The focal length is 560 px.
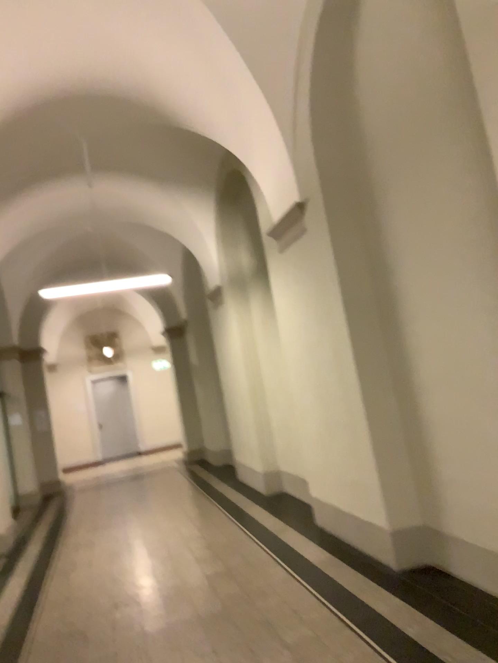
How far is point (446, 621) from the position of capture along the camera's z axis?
11.0 ft

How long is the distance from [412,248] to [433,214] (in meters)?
0.35

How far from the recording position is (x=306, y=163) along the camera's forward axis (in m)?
4.76

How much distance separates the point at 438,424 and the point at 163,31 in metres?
3.72

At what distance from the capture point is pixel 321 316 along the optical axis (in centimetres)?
498

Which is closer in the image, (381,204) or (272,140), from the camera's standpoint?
(381,204)

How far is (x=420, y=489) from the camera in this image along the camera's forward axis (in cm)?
425

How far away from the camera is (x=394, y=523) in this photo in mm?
4172

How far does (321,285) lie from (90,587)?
3383 millimetres

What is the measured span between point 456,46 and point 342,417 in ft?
9.68

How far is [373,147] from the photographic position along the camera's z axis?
13.7 ft

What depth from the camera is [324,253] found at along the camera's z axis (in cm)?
469

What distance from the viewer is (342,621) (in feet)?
11.7

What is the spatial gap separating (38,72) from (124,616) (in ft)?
14.9

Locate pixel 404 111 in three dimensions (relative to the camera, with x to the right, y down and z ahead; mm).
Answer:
(1040, -1414, 3689)

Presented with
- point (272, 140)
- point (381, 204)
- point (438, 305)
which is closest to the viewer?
point (438, 305)

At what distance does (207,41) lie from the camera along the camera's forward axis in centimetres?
457

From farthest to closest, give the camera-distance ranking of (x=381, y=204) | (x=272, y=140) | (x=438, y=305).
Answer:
(x=272, y=140)
(x=381, y=204)
(x=438, y=305)

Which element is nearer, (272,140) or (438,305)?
(438,305)

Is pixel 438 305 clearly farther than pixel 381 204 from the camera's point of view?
No

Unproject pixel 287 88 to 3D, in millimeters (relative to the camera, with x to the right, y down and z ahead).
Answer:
(331, -1954, 4594)

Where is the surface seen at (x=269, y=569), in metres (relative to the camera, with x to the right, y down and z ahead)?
(0.19, 2.13, 4.82)

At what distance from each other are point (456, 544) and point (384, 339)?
1.54 meters
